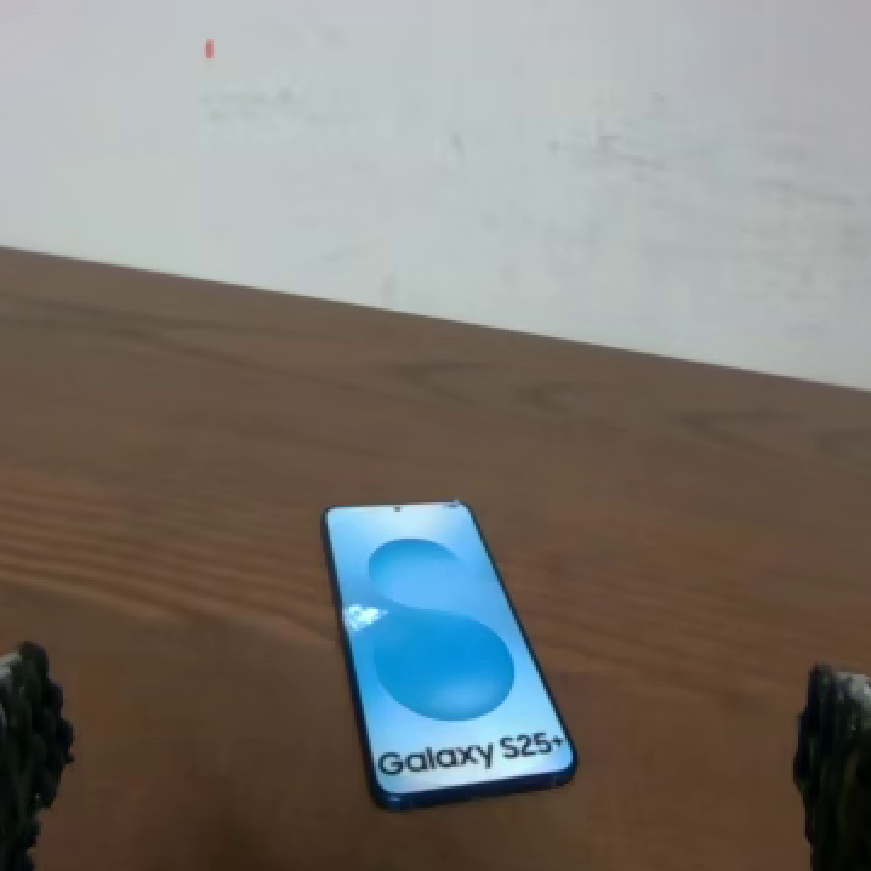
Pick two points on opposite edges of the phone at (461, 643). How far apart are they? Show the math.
True size ≈ 7.4 cm
Endpoints: (349, 664), (523, 632)
Size in the image = √((523 − 349)² + (664 − 632)²) = 177 px
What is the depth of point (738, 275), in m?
0.592
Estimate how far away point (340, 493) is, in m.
0.410
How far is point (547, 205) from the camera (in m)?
0.573
